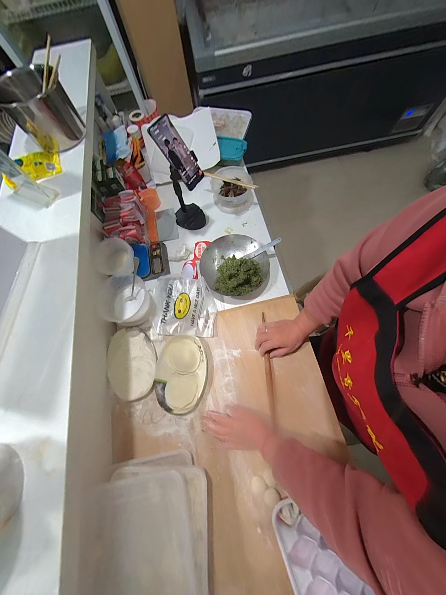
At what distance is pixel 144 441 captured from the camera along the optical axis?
0.502m

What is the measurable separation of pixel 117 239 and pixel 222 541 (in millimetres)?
804

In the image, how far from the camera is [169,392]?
0.522 m

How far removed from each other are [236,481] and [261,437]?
0.137m

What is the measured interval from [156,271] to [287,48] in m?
1.589

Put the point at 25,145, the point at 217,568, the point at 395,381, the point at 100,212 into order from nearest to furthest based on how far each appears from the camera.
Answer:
the point at 395,381 → the point at 217,568 → the point at 25,145 → the point at 100,212

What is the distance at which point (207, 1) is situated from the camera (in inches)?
43.27

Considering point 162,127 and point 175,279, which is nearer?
point 162,127

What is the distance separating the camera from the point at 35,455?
0.287 meters

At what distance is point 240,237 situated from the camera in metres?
0.669

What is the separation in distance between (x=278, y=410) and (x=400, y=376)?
14.10 inches

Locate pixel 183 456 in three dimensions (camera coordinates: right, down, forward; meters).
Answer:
(-0.095, 0.383, 0.465)

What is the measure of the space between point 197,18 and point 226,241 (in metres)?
1.533

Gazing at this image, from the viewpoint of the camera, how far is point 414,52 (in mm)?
1162

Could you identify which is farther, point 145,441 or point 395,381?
point 145,441

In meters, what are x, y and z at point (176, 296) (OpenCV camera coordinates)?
(-0.154, -0.002, 0.642)

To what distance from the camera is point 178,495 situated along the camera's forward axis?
0.367 meters

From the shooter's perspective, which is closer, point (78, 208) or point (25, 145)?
point (78, 208)

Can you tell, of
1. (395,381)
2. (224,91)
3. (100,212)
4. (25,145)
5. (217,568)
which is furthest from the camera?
(224,91)

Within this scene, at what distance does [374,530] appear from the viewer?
23.1cm

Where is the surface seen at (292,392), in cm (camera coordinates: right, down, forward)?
(18.4, 25.1, 51.0)

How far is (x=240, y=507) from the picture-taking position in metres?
0.447

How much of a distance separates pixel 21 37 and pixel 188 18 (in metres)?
0.942
